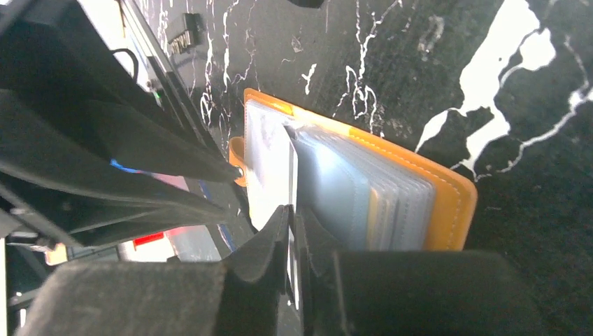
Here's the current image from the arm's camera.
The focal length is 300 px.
Does the point at (24, 295) fall at a range of less than 5000 mm from the camera? Answer yes or no.
=> Yes.
Straight-line distance, the point at (224, 48) to the point at (417, 35)? Report lengths in mm. A rough figure will do. Use a full sentence.
=> A string stretched from the point at (224, 48) to the point at (417, 35) would measure 162 mm.
The point at (17, 84) to the point at (343, 229), how far? Report lengths in mm. A rough figure will do. Use a full sentence.
=> The actual distance between the point at (17, 84) and the point at (343, 229) is close to 136 mm.
Between the point at (420, 165) and the point at (579, 135), how far is it? Report lengths in mm. A rough figure will do. Use a full sentence.
=> The real-world distance between the point at (579, 135) and the point at (420, 165) is approximately 43 mm.
